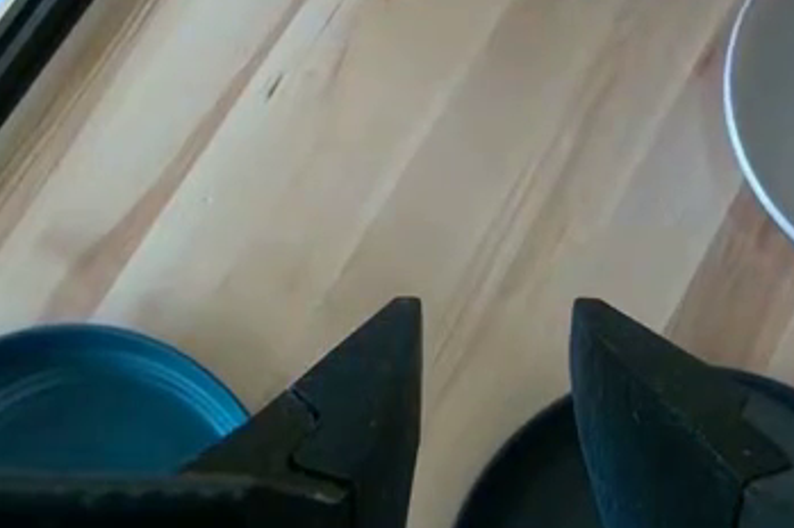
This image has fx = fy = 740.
Measured from the fingertips, the grey-blue plate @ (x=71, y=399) is 10.8in away.
